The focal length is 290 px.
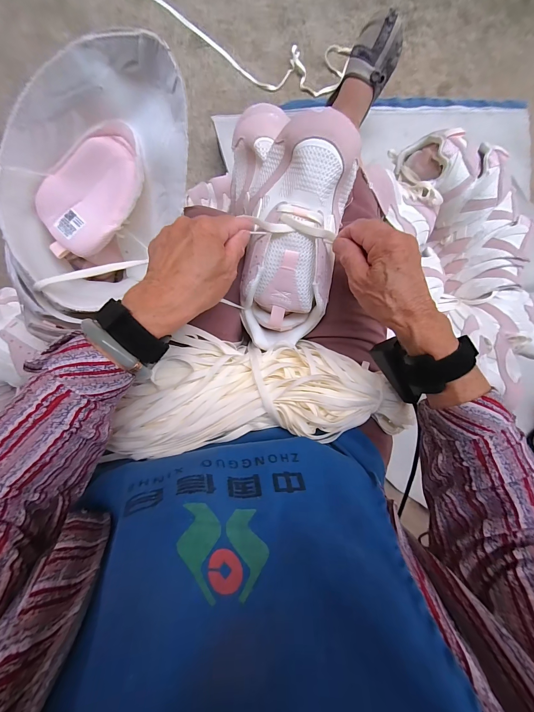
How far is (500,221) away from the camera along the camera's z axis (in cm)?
57.1

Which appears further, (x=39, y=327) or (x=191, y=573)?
(x=39, y=327)

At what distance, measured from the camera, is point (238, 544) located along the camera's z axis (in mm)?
205

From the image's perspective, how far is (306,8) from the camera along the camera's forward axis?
2.103 feet

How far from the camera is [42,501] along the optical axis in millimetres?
217

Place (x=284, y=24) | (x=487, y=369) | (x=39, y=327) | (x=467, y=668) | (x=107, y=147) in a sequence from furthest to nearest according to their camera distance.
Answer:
(x=284, y=24)
(x=487, y=369)
(x=39, y=327)
(x=107, y=147)
(x=467, y=668)

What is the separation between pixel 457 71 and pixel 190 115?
634mm

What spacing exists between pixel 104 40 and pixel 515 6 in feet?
3.40

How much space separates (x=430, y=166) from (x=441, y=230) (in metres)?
0.13

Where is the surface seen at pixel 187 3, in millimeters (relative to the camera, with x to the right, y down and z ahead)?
(-173, -771, 633)

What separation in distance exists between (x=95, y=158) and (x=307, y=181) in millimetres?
205

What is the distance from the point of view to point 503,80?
70.6cm

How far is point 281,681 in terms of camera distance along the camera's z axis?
0.460 feet

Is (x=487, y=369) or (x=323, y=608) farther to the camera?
(x=487, y=369)

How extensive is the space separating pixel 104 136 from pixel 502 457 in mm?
446

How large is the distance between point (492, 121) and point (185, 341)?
2.941ft

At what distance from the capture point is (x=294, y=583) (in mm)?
190

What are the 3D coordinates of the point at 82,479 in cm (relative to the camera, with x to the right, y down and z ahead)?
(-16.8, 11.3, 26.5)

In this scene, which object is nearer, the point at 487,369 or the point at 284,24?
the point at 487,369

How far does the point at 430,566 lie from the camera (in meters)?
0.25

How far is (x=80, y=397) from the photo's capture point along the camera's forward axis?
0.21m

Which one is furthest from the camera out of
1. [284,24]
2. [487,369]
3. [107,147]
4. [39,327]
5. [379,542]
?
[284,24]

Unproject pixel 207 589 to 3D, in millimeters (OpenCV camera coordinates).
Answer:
(-35, 139, 173)
